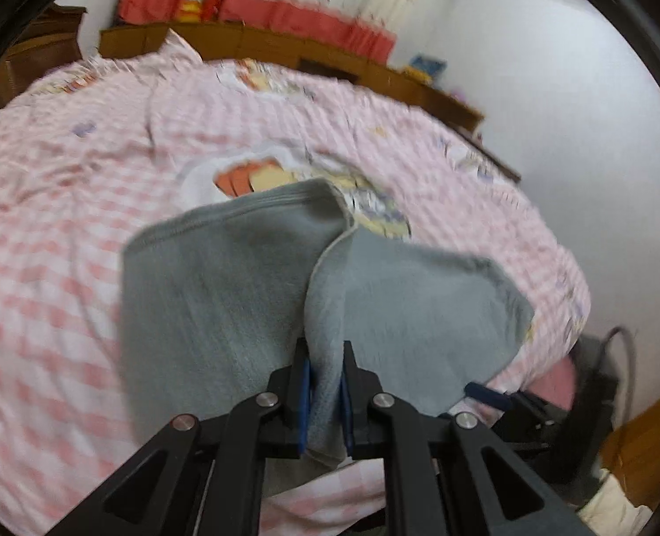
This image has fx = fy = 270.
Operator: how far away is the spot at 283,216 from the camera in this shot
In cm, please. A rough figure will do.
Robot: 15cm.
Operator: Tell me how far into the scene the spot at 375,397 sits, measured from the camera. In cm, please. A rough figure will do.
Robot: The camera is 7cm from the spot at 375,397.
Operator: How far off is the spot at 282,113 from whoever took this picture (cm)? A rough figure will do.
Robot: It's 51cm away.
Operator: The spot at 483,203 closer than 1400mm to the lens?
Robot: Yes
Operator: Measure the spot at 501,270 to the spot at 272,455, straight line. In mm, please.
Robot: Approximately 419mm.
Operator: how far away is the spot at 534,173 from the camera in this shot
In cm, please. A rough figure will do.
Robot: Depth: 150cm.
